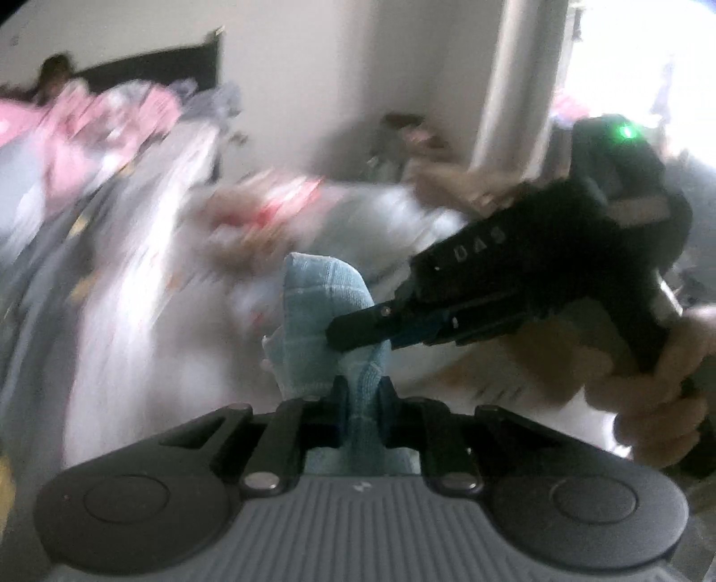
**How far back is the light-blue knitted cloth at (331, 305) relative to the point at (504, 230), as seen by the camera? Reply in plain English.**
6.3 centimeters farther.

**Can you tell how far the point at (295, 158) is from the camera? Reply in plain English.**
It's about 189.2 centimeters away.

**What distance separates the pale bed at (134, 291) from the camera? Reply in plain English.**
I'd estimate 25.3 centimeters.

